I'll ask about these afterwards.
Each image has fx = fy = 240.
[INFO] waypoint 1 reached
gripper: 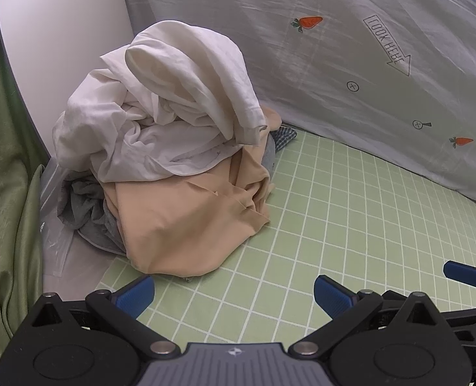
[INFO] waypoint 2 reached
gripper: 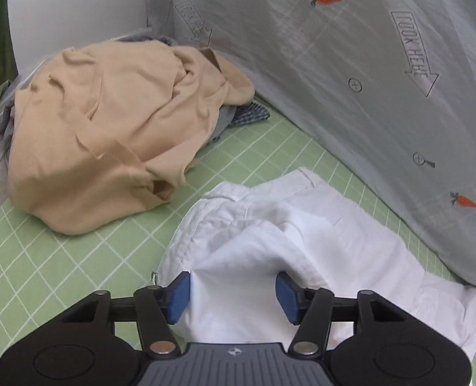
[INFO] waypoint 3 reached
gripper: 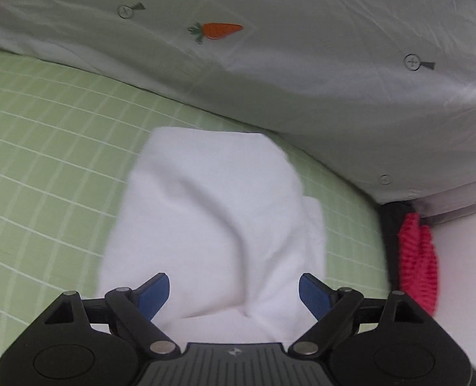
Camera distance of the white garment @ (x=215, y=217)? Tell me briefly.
24.2 centimetres from the camera.
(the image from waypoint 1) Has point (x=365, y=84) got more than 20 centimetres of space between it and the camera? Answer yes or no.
Yes.
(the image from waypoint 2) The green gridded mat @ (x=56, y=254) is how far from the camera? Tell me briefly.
I'd estimate 22.8 centimetres.
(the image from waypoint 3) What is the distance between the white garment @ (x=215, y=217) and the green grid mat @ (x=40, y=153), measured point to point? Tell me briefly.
Roughly 23.2 centimetres in a straight line.
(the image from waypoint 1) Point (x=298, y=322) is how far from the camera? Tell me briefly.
That's 26.9 centimetres.
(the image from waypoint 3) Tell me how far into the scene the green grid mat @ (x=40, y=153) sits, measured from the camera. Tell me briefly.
Maybe 22.1 centimetres.
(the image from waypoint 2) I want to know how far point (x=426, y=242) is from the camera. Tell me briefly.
The camera is 43.4 centimetres from point (x=426, y=242).
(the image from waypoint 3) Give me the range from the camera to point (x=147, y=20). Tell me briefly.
About 26.5 centimetres from the camera.
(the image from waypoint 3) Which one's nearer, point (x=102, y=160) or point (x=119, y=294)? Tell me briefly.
Point (x=119, y=294), I think.
